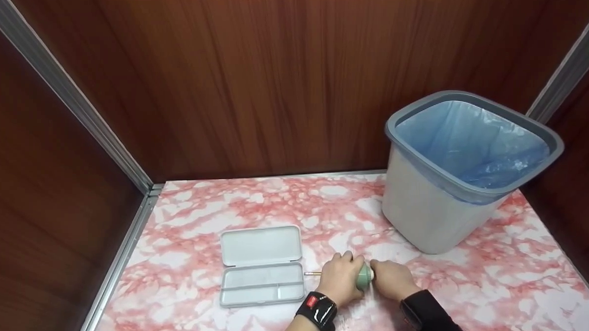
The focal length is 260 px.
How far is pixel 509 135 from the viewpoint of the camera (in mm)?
530

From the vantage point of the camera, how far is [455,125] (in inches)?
24.14

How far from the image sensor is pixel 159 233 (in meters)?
0.752

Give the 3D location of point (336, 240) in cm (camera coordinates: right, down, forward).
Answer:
(11.3, 20.1, 68.9)

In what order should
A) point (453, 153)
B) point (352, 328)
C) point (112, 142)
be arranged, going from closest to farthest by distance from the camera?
point (352, 328), point (453, 153), point (112, 142)

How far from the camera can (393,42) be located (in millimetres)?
582

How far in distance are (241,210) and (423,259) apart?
0.511 m

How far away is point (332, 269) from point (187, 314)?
359 millimetres

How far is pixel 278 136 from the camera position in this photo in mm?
777

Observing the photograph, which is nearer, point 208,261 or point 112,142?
point 208,261

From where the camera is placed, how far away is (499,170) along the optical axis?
0.515 metres

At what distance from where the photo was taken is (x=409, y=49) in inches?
23.35

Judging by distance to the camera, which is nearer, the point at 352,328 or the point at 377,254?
the point at 352,328

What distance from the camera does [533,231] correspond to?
65.3 centimetres

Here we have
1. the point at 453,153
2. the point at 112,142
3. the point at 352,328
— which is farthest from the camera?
the point at 112,142

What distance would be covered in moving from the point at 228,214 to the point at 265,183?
15.2 centimetres

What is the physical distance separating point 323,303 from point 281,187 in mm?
412

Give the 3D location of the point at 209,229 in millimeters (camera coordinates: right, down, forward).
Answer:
(-246, 184, 742)

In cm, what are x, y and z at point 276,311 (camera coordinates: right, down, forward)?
(-4.1, 33.5, 58.3)

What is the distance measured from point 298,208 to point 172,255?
0.369 m

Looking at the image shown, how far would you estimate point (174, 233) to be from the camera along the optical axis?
746 mm

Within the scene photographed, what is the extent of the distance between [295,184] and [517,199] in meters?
0.632

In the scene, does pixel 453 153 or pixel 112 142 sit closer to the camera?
pixel 453 153
